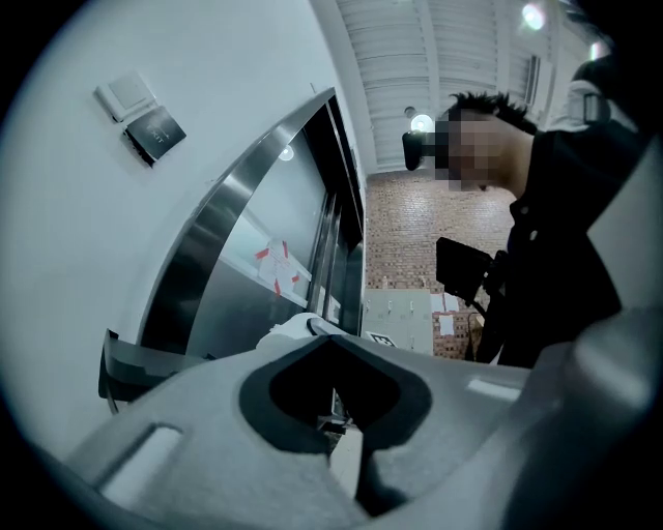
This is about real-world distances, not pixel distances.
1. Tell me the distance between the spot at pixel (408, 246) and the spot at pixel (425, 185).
2.282 m
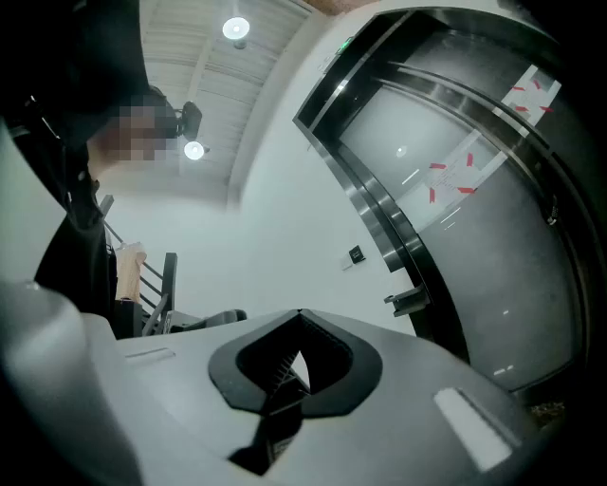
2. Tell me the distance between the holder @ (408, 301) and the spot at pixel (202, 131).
5.744 m
